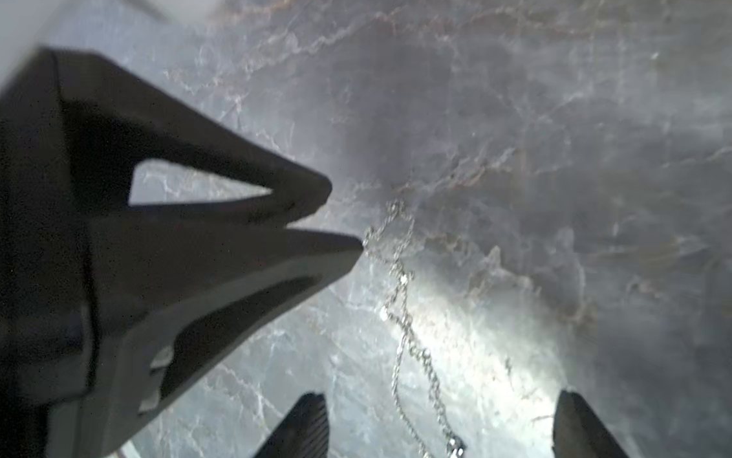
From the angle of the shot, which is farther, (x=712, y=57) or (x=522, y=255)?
(x=522, y=255)

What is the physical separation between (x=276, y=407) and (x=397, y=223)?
0.342ft

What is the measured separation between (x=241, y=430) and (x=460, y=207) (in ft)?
0.513

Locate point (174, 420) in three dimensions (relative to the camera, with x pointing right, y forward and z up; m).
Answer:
(-0.102, 0.276, -0.096)

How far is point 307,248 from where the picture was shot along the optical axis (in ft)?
0.404

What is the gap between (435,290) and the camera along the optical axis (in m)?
0.163

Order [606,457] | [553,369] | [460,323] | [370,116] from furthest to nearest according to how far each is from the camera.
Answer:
1. [370,116]
2. [460,323]
3. [553,369]
4. [606,457]

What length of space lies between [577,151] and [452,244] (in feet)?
0.177

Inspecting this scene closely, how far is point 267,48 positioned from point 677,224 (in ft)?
0.670

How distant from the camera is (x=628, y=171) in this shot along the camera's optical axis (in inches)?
4.64

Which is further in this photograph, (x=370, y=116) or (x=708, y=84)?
(x=370, y=116)

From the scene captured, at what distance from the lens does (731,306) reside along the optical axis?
10.3 centimetres

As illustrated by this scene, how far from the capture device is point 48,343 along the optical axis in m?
0.078

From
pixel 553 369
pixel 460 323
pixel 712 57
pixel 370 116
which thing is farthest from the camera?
pixel 370 116

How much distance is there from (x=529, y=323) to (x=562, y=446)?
4.6cm

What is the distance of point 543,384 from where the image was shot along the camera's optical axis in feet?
0.448

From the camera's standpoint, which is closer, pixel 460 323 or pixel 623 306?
pixel 623 306

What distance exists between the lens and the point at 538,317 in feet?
0.450

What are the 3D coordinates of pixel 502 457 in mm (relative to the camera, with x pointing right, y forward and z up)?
(46, 146, -69)

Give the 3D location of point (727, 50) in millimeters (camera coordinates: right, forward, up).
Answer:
(99, 100, 45)

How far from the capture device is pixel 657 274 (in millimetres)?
114

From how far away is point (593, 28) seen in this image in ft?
0.404

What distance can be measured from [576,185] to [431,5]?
89mm
